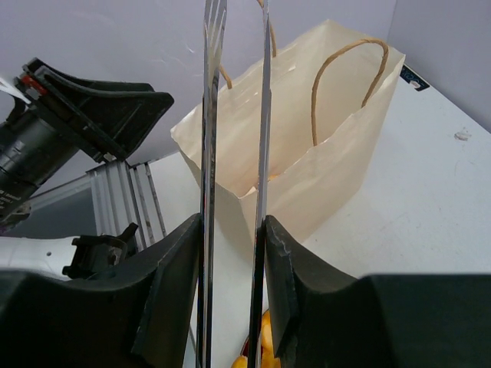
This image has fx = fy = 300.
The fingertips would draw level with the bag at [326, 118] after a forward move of three hundred thirty-one millimetres.
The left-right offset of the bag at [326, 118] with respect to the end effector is one hundred forty millimetres to the right.
